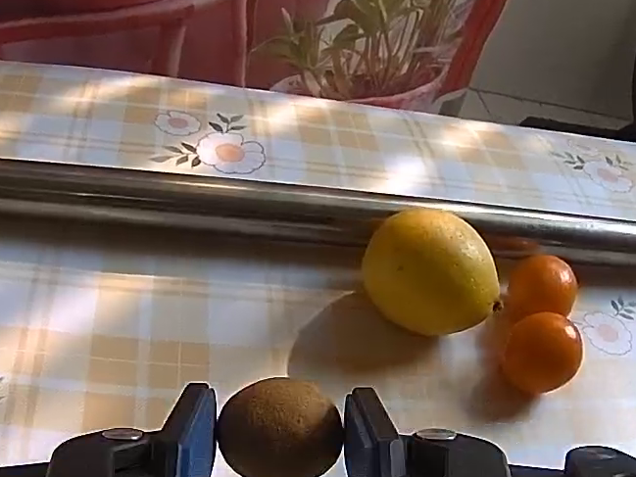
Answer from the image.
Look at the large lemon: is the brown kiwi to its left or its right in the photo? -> Left
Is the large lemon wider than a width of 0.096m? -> No
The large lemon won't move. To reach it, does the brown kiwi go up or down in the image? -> Up
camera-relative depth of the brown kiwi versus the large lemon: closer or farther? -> Closer
